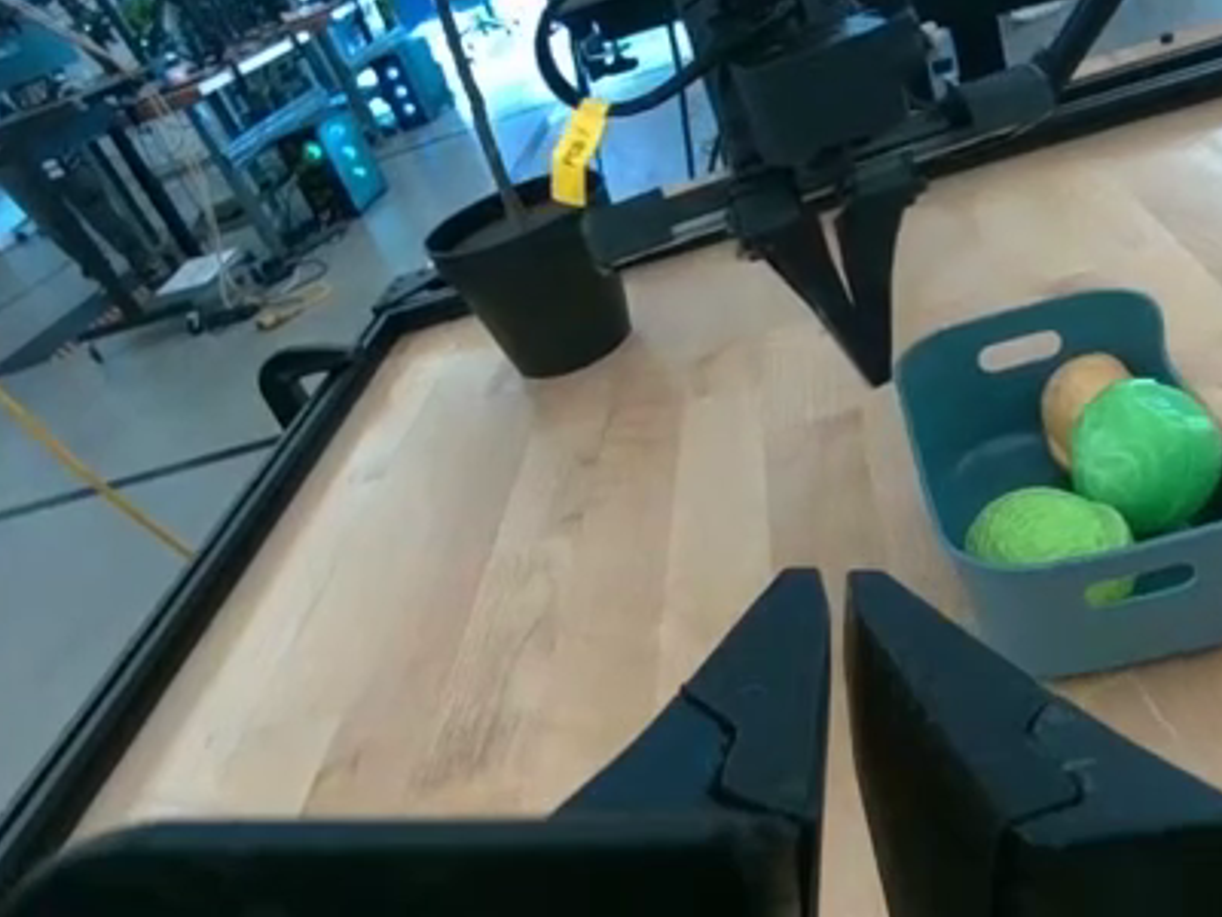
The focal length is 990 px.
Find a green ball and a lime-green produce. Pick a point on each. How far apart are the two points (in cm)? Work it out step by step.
Green ball: at (1147, 429), depth ≈ 32.8 cm
Lime-green produce: at (1037, 527), depth ≈ 31.6 cm
Offset across the image ≈ 5.1 cm
Depth offset = 32.8 − 31.6 = 1.2 cm
Total distance = √(offset across the image² + depth offset²) = √(5.1² + 1.2²) = 5.2 cm
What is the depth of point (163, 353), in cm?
413.7
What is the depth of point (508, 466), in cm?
55.9
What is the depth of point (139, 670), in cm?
47.2
